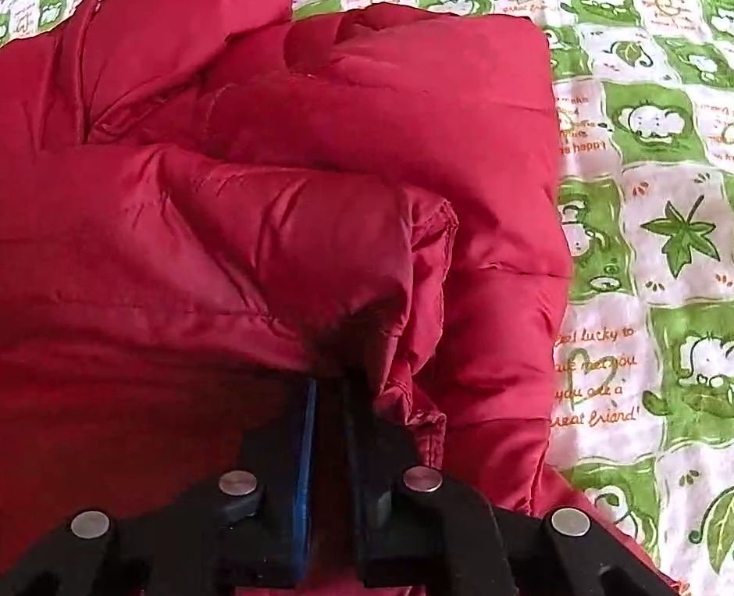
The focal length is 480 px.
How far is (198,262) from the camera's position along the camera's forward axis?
11.6 cm

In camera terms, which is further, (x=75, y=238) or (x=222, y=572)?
(x=75, y=238)

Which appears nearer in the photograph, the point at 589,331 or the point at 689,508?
the point at 689,508

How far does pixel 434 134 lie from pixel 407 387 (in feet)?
0.201

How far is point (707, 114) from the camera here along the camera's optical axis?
0.477 ft

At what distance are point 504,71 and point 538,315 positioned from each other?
7.4cm

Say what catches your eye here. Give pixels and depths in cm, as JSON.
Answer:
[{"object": "red jacket", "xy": [163, 261], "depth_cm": 11.5}]

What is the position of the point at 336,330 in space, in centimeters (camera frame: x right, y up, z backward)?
(-0.7, -0.8, -11.3)

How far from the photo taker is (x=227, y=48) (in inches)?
7.74

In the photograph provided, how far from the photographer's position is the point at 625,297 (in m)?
0.135

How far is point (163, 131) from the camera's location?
0.189m

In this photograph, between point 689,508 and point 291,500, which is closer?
point 291,500

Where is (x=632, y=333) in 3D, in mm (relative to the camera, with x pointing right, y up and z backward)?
(81, -12, -130)

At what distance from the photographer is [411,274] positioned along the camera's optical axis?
10.2 centimetres

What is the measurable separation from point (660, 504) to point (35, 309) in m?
0.190

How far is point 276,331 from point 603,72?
0.537 ft

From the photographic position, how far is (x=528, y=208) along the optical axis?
11.7cm

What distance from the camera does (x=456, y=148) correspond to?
11.4 centimetres
